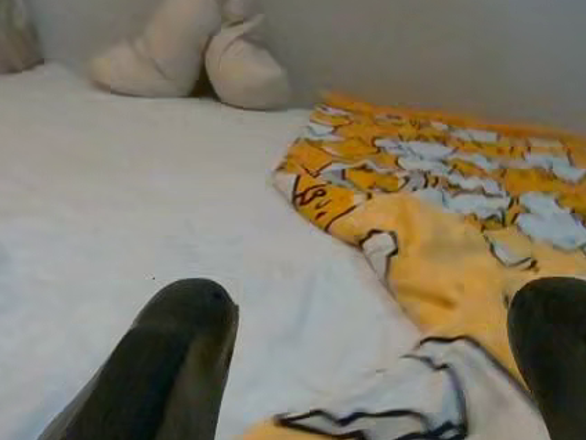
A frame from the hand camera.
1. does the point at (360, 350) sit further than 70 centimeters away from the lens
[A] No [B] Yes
A
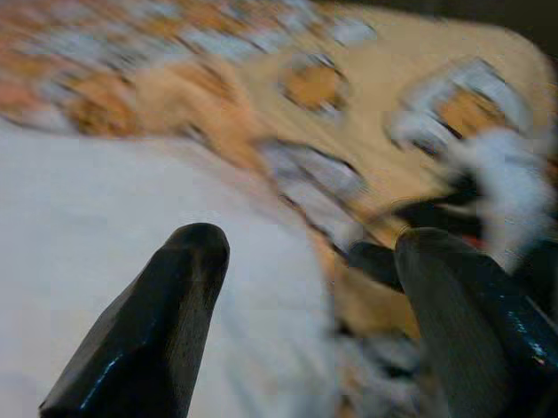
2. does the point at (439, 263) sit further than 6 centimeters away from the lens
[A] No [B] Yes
B
